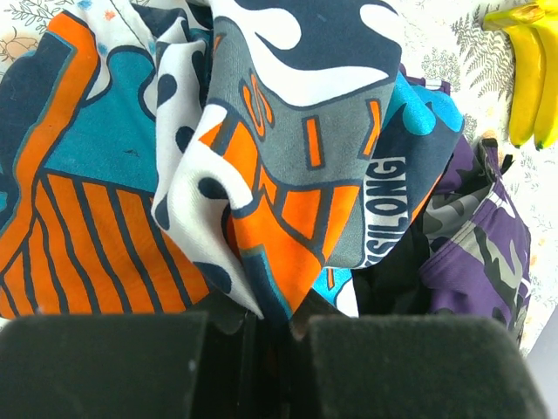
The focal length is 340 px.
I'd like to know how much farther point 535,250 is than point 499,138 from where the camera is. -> 14.6 cm
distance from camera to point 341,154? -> 9.9 cm
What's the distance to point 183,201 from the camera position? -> 7.5 cm
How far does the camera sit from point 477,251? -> 30.0 cm
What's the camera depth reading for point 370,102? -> 10.2 cm
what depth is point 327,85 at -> 10.1 cm
